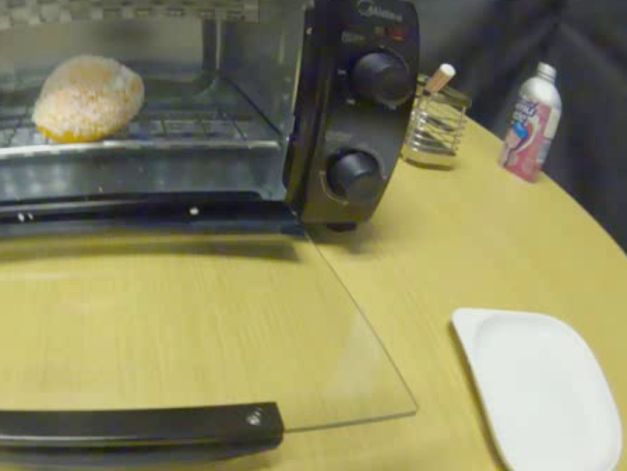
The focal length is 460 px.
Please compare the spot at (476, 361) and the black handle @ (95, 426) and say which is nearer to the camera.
the black handle @ (95, 426)
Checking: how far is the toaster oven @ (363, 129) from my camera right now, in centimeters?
27.3 cm
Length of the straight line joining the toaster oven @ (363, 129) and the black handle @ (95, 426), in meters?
0.231 m
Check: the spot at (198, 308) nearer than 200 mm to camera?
no
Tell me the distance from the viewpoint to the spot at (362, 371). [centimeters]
23.5 cm
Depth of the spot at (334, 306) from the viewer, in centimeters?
27.4 cm
